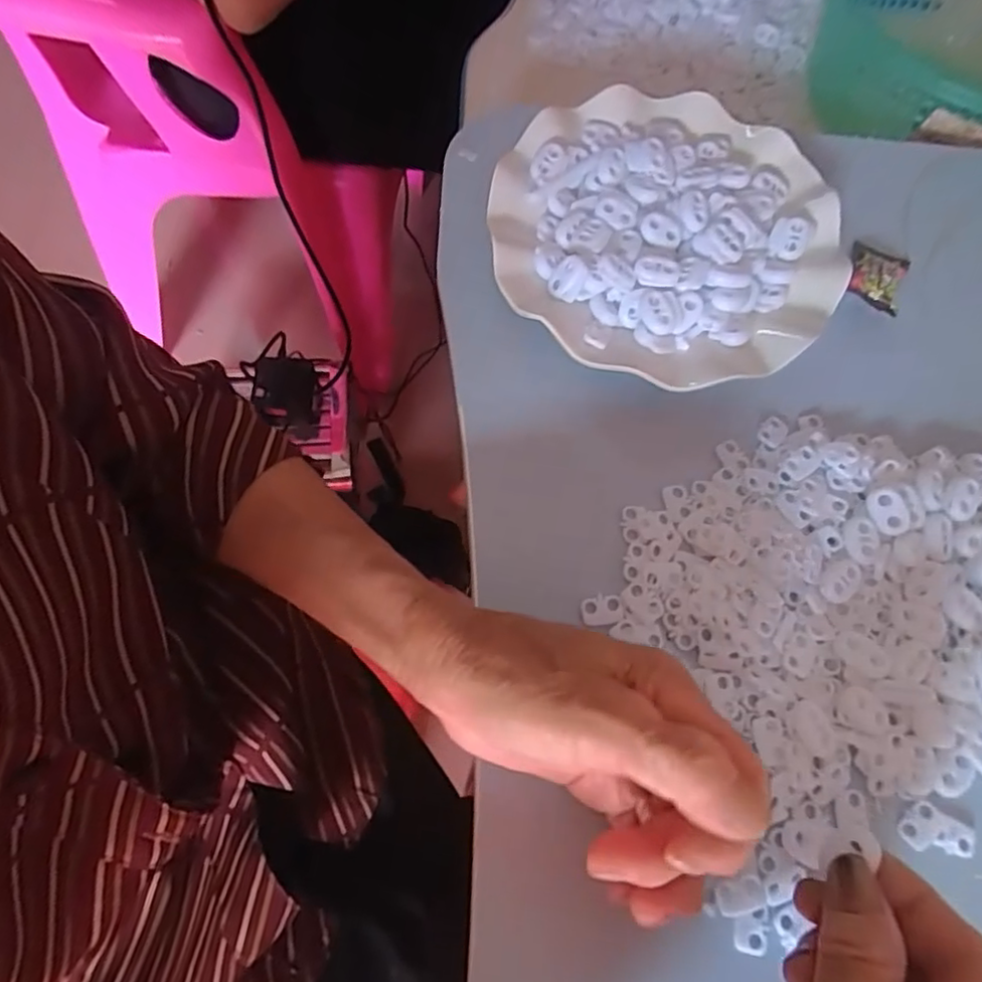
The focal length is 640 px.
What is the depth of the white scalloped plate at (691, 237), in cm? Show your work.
Edge pixels: (493, 256), (850, 258)
Real size ≈ 18.1 cm
Apparent size = √((850 - 493)² + (258 - 256)²) = 357 px
Distance = focal length · real size / apparent size = 640 · 18.1 / 357 = 32.4 cm
